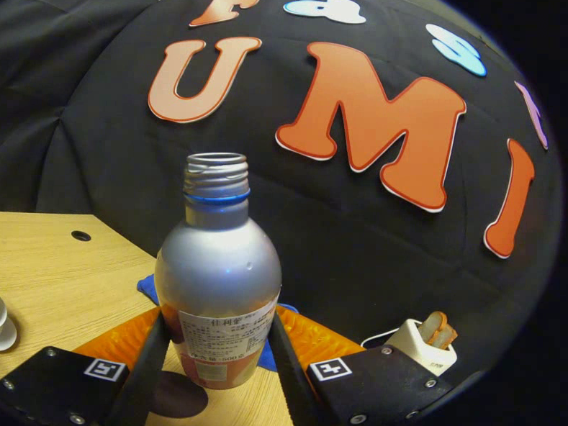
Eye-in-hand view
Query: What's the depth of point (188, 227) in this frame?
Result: 3.4 in, roughly.
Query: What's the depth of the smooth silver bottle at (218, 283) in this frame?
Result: 3.2 in, roughly.
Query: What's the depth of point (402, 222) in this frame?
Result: 15.6 in, roughly.
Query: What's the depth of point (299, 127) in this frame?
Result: 16.3 in, roughly.
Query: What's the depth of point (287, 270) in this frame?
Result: 18.0 in, roughly.
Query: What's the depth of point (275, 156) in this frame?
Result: 16.9 in, roughly.
